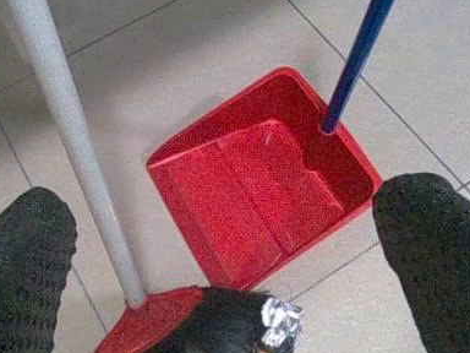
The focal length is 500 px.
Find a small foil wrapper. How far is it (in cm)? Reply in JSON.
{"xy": [282, 316], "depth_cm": 65.8}
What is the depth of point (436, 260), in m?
0.08
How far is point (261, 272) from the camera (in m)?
0.70
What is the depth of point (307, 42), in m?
0.86
